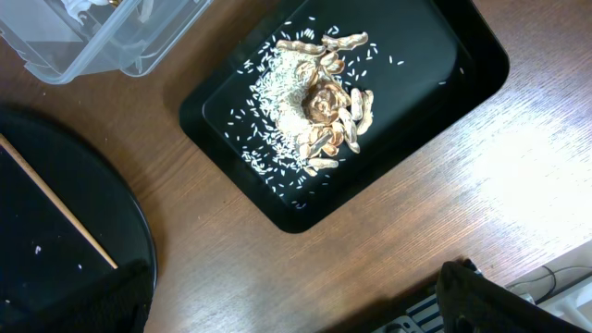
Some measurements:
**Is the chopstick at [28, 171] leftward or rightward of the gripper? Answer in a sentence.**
To center on the chopstick at [28, 171], the arm must translate left.

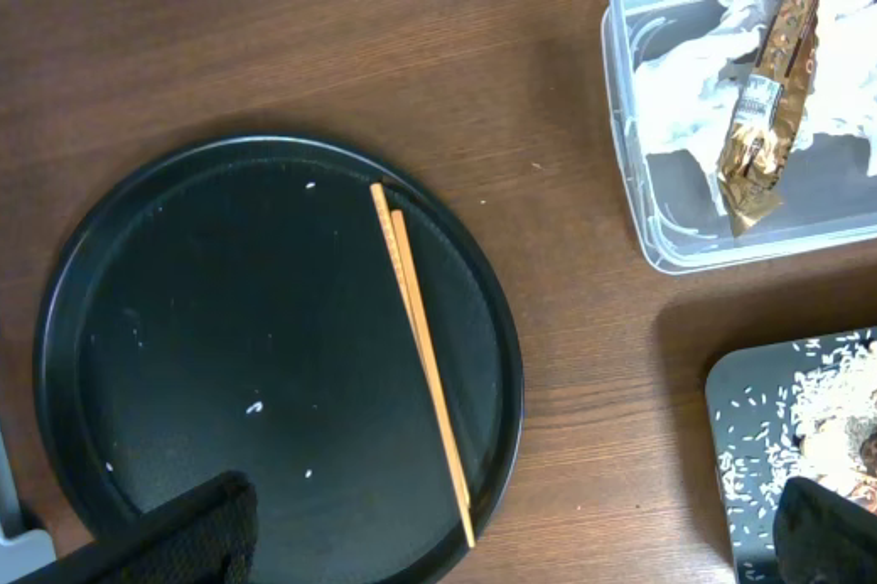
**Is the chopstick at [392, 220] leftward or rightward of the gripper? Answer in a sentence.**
To center on the chopstick at [392, 220], the arm must translate left.

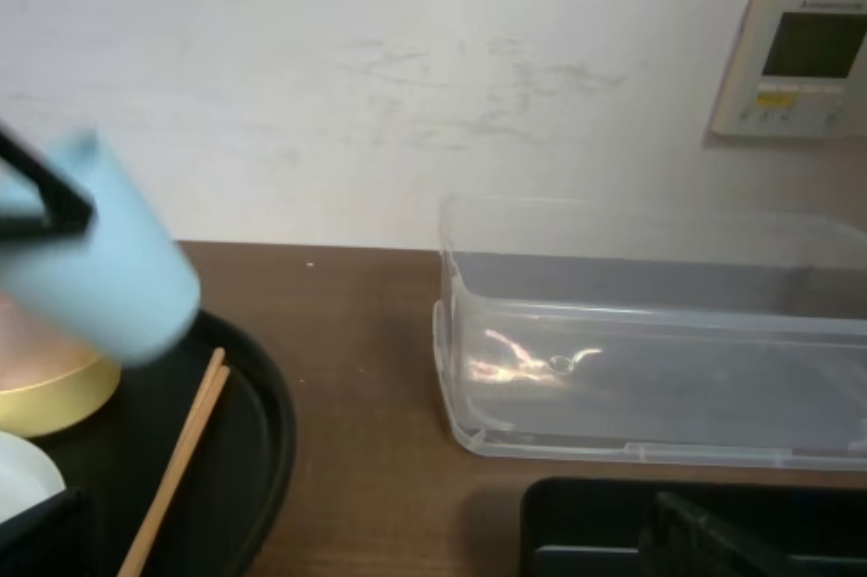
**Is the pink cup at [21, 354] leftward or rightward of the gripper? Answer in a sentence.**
To center on the pink cup at [21, 354], the arm must translate left.

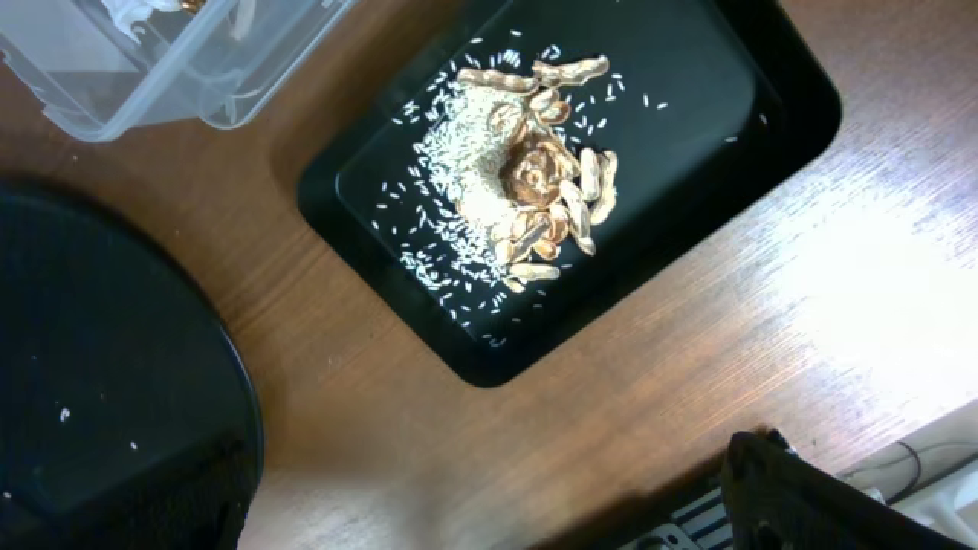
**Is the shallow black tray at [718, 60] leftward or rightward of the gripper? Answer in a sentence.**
To center on the shallow black tray at [718, 60], the arm must translate right.

